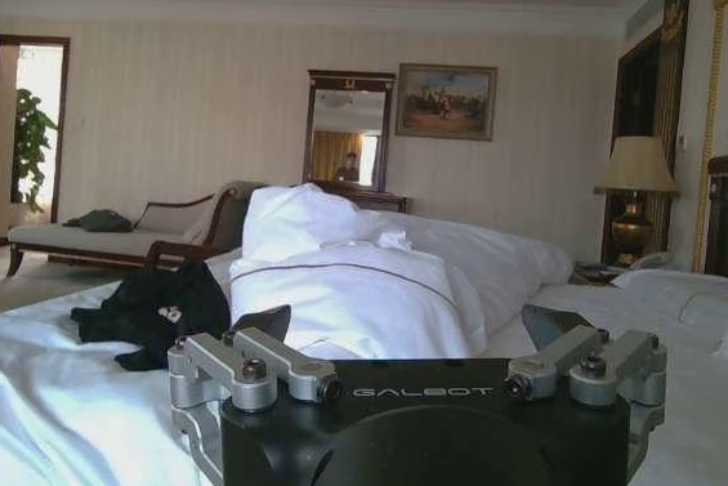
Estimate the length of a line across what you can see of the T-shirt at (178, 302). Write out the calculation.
Physical span ~ 23.3 cm
Endpoints: (110, 342), (217, 281)
Span in pixels = sqrt((217 - 110)**2 + (342 - 281)**2) = 123 px
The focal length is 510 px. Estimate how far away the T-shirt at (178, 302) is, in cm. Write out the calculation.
Distance from the camera = focal length * physical span / span in pixels = 510 * 23.3 / 123 = 96.6 cm
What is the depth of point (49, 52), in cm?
471.3
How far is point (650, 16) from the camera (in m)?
3.384
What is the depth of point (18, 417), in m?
0.664
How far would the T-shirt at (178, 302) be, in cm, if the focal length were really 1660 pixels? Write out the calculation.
Distance from the camera = focal length * physical span / span in pixels = 1660 * 23.3 / 123 = 314.5 cm
